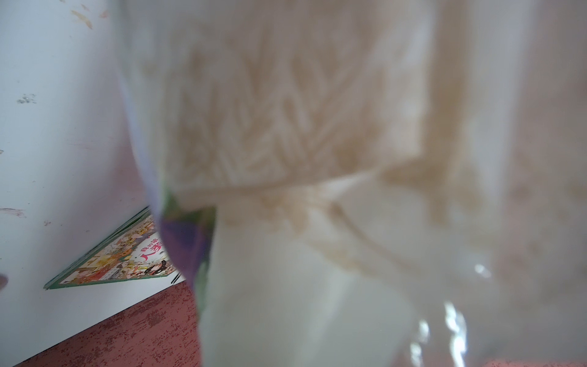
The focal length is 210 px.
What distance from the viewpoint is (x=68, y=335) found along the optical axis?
1.186 feet

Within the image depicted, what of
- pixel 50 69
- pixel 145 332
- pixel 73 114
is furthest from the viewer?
pixel 145 332

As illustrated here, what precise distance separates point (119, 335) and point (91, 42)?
1.899 ft

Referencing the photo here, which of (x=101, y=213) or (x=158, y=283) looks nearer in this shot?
(x=101, y=213)

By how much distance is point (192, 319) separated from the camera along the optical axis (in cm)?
56.8

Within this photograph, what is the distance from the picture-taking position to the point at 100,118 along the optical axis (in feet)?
0.540

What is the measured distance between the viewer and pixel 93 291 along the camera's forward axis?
1.055 ft

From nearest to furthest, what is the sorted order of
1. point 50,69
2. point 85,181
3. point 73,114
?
point 50,69
point 73,114
point 85,181

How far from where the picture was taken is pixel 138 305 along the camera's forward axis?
513mm

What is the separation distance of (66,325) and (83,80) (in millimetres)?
411

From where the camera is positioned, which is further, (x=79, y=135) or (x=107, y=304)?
(x=107, y=304)

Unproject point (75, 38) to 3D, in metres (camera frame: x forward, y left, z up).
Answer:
(0.126, 0.132, 0.081)

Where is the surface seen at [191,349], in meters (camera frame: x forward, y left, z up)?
(0.521, 0.250, -0.401)

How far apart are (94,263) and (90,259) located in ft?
0.048

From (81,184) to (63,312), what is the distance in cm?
25.8

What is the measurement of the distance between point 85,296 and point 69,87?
32.9 centimetres

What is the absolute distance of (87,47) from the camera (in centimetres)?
13.2

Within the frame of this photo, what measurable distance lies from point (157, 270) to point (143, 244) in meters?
0.128

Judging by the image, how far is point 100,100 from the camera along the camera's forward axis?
6.15 inches

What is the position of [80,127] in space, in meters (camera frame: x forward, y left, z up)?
(0.160, 0.163, 0.038)

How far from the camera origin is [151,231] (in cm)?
29.9

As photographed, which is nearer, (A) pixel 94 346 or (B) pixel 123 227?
(B) pixel 123 227

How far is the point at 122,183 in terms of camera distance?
221mm
